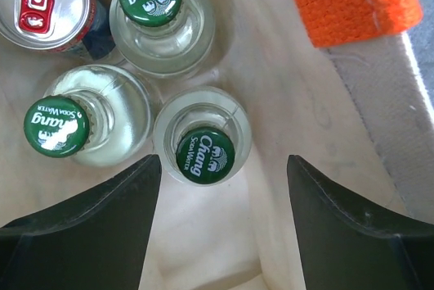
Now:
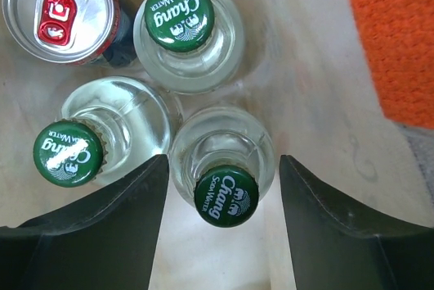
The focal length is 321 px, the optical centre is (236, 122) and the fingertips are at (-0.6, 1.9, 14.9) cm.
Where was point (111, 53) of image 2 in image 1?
[90, 43]
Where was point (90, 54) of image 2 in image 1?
[69, 40]
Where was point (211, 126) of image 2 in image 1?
[188, 102]
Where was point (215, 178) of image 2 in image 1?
[193, 138]
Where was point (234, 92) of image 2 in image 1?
[211, 81]
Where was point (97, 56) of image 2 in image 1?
[77, 42]
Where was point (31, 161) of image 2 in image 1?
[20, 144]
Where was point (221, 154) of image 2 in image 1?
[199, 122]
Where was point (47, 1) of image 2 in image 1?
out of view
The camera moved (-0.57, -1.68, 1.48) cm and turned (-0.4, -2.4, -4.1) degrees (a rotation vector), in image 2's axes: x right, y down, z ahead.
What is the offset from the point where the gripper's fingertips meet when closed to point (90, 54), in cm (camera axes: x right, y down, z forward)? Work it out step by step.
Same point in image 1: (69, 40)
Lens distortion: small
Corrected for the turn = (69, 40) rotated by (0.4, 2.4, 4.1) degrees = (92, 28)
Parallax in y = 28 - 54 = -26 px
Pixels from centre = 28 - 122 = -94 px
Depth = (focal length × move down - pixels from centre × move ahead) / parallax = (321 × (-1.68) - (-94) × 1.48) / (-26) = (-539.28 - (-139.12)) / (-26) = -400.16 / (-26) = 15.4 cm
Right of the camera = (x - centre x) × depth / focal length = (90 - 236) × 15.4 / 321 = -7.0 cm
Down from the camera = (y - centre y) × depth / focal length = (54 - 122) × 15.4 / 321 = -3.3 cm
Offset = (right, down, depth) - fingertips = (-7.0, -3.3, 15.4) - (-0.6, 1.9, 14.9) = (-6.4, -5.2, 0.5) cm
Is that point where the fingertips would close? no
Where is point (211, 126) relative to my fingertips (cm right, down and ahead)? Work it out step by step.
Same point in image 1: (188, 102)
Lens distortion: small
Corrected for the turn = (188, 102) rotated by (0.4, 2.4, 4.1) degrees = (203, 97)
Parallax in y = 97 - 126 = -29 px
Pixels from centre = 97 - 122 = -25 px
Depth = (focal length × move down - pixels from centre × move ahead) / parallax = (321 × (-1.68) - (-25) × 1.48) / (-29) = (-539.28 - (-37)) / (-29) = -502.28 / (-29) = 17.3 cm
Right of the camera = (x - centre x) × depth / focal length = (211 - 236) × 17.3 / 321 = -1.3 cm
Down from the camera = (y - centre y) × depth / focal length = (126 - 122) × 17.3 / 321 = 0.2 cm
Offset = (right, down, depth) - fingertips = (-1.3, 0.2, 17.3) - (-0.6, 1.9, 14.9) = (-0.7, -1.7, 2.4) cm
Is that point where the fingertips would close? no
